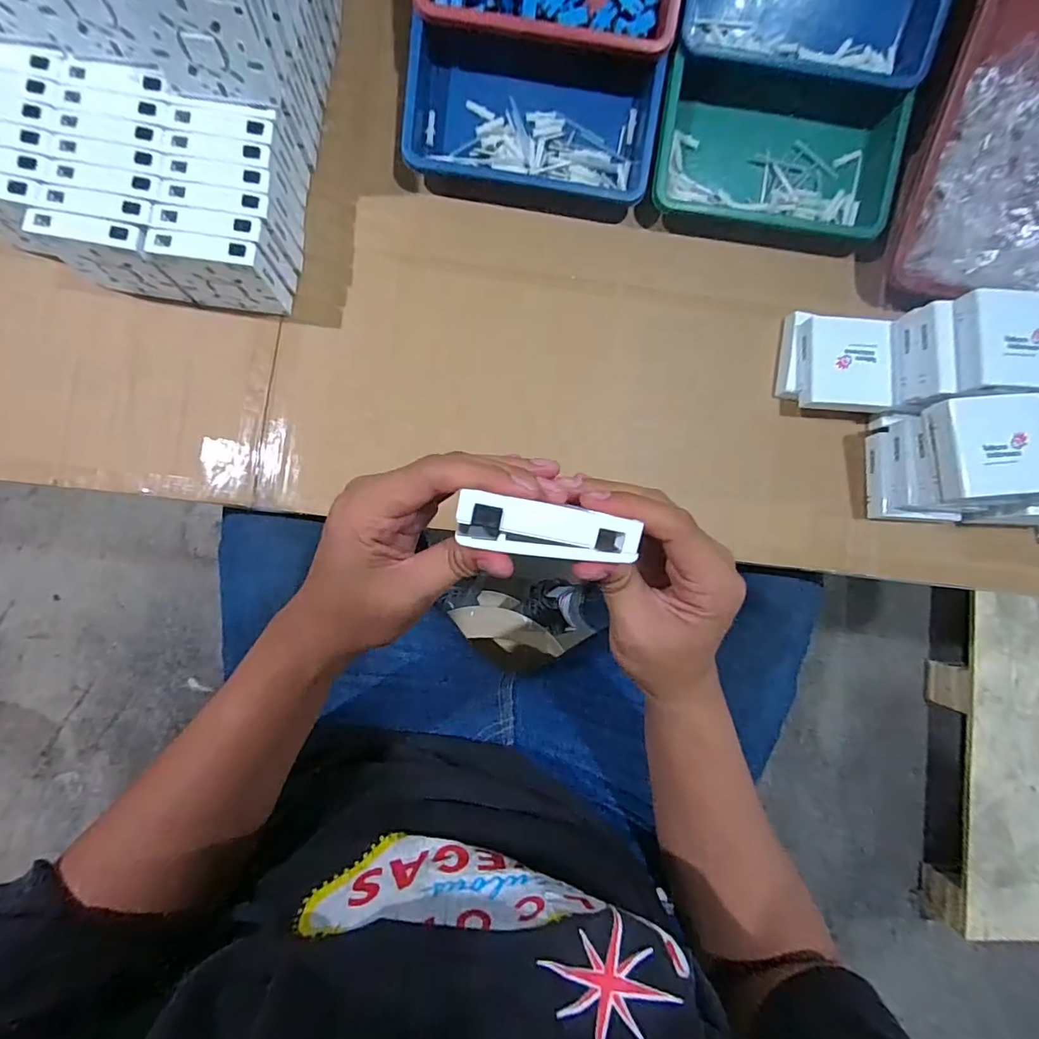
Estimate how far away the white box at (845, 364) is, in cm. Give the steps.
Edges: (845, 318), (845, 412)
Actual size ≈ 9.2 cm
Apparent size = 412 − 318 = 94 px
Focal length ≈ 510 px
Depth = focal length × actual size ÷ apparent size = 510 × 9.2 ÷ 94 = 49.9 cm
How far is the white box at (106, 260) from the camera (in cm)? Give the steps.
Edges: (0, 224), (193, 300)
Actual size ≈ 18.3 cm
Apparent size = √((193 − 0)² + (300 − 224)²) = 207 px
Depth = focal length × actual size ÷ apparent size = 510 × 18.3 ÷ 207 = 45.1 cm
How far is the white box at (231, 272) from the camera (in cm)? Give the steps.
Edges: (147, 233), (289, 313)
Actual size ≈ 14.6 cm
Apparent size = √((289 − 147)² + (313 − 233)²) = 163 px
Depth = focal length × actual size ÷ apparent size = 510 × 14.6 ÷ 163 = 45.7 cm
